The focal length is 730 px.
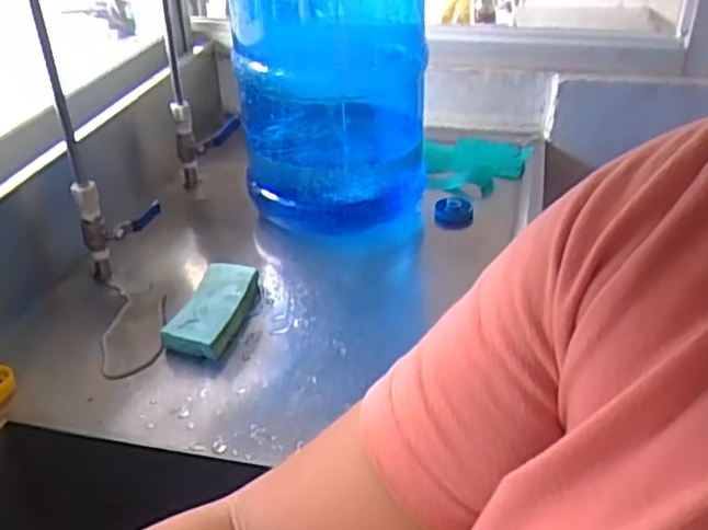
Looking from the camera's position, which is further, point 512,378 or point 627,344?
point 512,378

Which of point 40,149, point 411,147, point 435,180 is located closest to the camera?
point 40,149

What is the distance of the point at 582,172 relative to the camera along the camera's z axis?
125.3 cm

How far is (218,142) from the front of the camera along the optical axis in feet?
3.769

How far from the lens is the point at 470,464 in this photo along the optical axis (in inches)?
10.32

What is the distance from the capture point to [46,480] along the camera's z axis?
0.745 m

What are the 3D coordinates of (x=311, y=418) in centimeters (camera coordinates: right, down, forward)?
(-4.2, 15.2, 71.7)

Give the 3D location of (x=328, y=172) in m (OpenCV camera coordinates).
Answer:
(-0.035, -0.127, 0.993)

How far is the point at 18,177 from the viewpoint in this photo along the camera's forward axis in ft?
2.855

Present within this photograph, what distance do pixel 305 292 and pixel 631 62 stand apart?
0.657 metres

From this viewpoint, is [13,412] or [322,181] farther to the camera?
[322,181]

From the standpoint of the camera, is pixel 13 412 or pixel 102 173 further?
pixel 102 173

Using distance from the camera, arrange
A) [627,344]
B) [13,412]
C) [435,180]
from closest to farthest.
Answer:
[627,344], [13,412], [435,180]

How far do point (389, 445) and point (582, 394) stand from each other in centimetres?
8.5

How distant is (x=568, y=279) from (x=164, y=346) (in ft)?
2.129

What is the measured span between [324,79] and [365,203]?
182 mm

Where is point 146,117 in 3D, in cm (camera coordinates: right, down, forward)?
(-31.0, -22.0, 108.4)

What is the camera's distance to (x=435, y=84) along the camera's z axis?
125.4cm

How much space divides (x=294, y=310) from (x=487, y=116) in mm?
590

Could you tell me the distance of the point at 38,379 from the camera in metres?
0.799

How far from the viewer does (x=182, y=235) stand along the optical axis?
1088 millimetres

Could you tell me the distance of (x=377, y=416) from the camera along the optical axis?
11.72 inches

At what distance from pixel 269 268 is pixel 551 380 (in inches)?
28.97
